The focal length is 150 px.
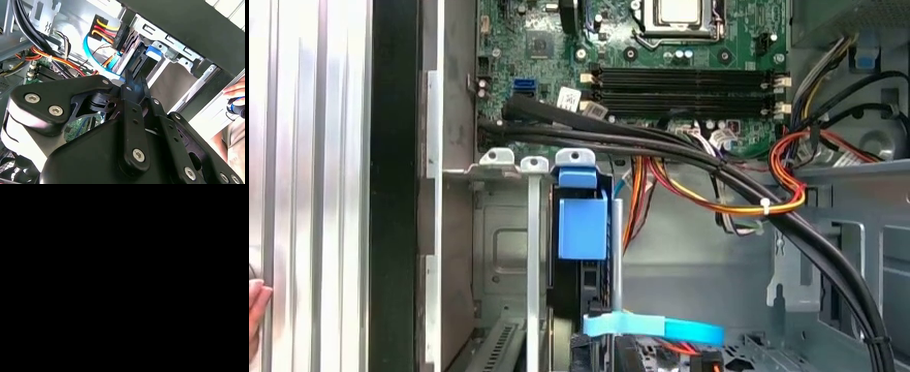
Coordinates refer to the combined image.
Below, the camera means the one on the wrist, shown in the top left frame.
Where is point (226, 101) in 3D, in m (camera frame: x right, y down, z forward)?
(0.264, 0.026, 0.378)

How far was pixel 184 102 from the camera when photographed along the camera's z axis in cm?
18.0

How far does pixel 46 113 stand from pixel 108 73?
10.1cm

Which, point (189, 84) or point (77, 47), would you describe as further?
point (77, 47)

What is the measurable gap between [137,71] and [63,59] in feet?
0.402

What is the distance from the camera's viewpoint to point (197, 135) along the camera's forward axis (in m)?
0.107

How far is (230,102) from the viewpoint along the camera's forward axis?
14.04 inches

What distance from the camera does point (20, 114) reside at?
6.6 cm

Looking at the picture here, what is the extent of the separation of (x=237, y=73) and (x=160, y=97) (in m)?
0.137

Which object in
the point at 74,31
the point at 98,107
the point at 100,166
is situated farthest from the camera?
the point at 74,31

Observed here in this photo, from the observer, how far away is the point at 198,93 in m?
0.169

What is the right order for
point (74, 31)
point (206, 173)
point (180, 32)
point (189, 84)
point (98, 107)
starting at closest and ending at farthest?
point (206, 173)
point (98, 107)
point (180, 32)
point (189, 84)
point (74, 31)

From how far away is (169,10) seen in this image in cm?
12.6

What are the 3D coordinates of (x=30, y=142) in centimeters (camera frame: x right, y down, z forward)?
(-4.1, 2.3, 6.7)

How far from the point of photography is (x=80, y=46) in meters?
0.318

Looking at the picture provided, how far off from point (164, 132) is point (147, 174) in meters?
0.029

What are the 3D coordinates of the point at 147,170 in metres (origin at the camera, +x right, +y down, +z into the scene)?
(0.010, 0.032, 0.062)

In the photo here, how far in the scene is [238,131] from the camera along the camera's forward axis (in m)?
0.512

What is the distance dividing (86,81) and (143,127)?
0.049m

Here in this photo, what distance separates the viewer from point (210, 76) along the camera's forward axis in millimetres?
160

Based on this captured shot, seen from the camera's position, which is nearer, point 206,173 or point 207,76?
point 206,173

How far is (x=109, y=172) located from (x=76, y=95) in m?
0.046

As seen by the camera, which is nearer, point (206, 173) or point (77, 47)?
point (206, 173)
